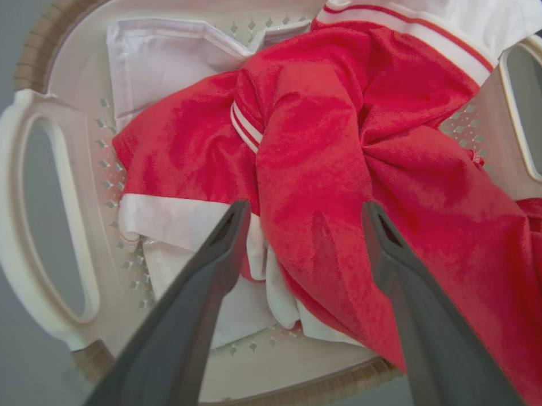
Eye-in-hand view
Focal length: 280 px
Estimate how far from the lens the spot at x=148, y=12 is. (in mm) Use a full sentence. The depth of the spot at x=148, y=12 is 155 mm.
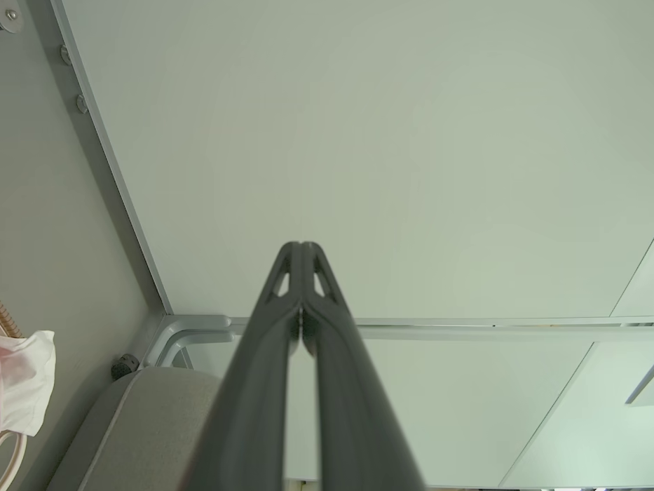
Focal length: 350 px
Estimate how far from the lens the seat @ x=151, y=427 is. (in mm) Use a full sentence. The depth of the seat @ x=151, y=427 is 589 mm.
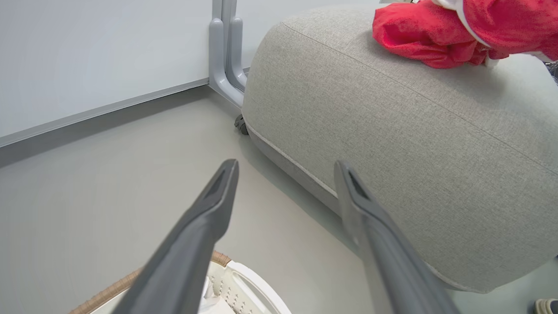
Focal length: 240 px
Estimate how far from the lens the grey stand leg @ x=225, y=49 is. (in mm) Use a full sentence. The depth of the grey stand leg @ x=225, y=49 is 673 mm.
